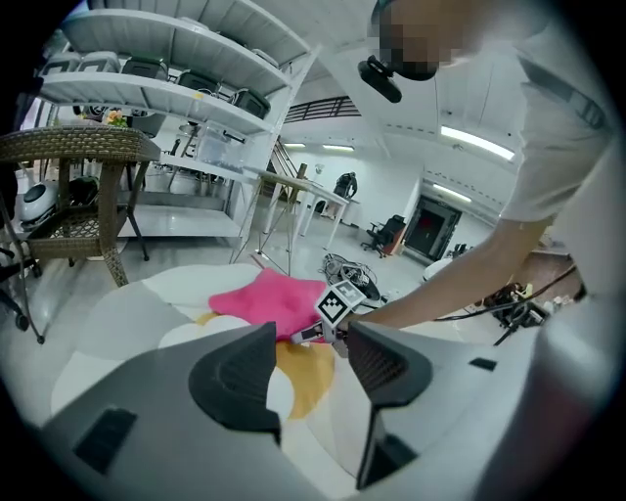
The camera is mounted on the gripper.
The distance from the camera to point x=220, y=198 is 1.5 meters.
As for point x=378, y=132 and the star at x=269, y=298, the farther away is point x=378, y=132.
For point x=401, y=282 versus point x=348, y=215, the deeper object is point x=348, y=215.
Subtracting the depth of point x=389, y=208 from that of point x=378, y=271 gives -1.8 meters.
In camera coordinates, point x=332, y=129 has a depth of 4.0 meters.
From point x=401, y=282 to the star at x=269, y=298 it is 2.4 meters.
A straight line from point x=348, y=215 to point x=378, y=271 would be 2.7 meters long.
